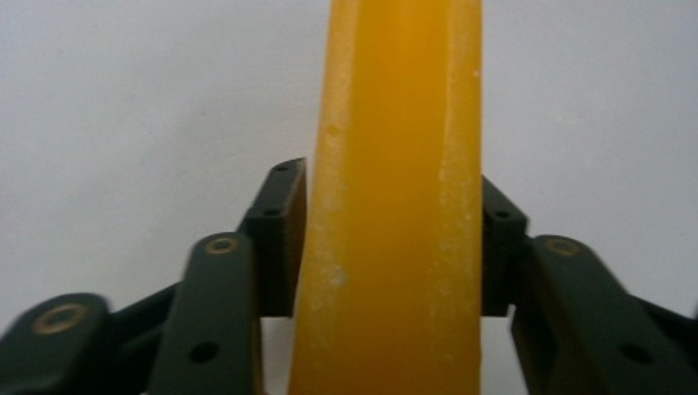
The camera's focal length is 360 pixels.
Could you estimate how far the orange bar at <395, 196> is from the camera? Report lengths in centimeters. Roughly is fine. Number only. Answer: 7
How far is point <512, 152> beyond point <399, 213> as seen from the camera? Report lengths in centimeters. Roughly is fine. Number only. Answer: 6
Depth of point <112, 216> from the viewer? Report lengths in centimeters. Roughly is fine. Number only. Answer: 12
